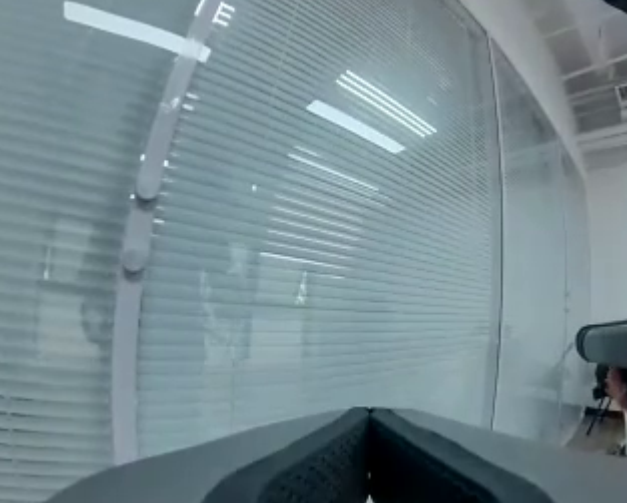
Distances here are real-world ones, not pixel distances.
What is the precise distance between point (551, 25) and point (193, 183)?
3.520 m

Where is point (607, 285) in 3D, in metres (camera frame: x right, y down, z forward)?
(2.968, 0.335, 2.192)

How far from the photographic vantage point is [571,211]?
5.986 ft

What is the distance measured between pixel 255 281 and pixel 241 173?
0.182m

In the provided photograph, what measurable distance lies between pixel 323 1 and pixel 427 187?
0.554 meters

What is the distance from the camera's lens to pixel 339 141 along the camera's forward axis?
625mm

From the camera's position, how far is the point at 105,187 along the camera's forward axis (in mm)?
392

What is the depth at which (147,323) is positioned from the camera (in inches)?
16.13

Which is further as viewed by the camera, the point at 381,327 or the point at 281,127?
the point at 381,327

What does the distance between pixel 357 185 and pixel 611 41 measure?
133.88 inches

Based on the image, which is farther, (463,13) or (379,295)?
(463,13)

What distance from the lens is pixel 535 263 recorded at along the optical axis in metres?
1.224

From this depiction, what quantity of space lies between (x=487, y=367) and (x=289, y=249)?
844 mm

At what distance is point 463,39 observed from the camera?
1.027 meters

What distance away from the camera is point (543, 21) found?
1945 millimetres

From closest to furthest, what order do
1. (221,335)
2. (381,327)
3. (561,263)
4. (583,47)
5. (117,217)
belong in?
(117,217)
(221,335)
(381,327)
(561,263)
(583,47)

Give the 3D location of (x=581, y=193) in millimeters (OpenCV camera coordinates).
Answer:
(2562, -600, 2209)

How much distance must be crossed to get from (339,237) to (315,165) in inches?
5.95

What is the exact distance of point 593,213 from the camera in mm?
2386

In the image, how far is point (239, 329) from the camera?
18.97 inches

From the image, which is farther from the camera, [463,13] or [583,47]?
[583,47]

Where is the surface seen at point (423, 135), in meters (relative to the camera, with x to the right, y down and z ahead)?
(0.305, -0.336, 0.792)

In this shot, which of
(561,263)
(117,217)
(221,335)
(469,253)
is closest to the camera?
(117,217)
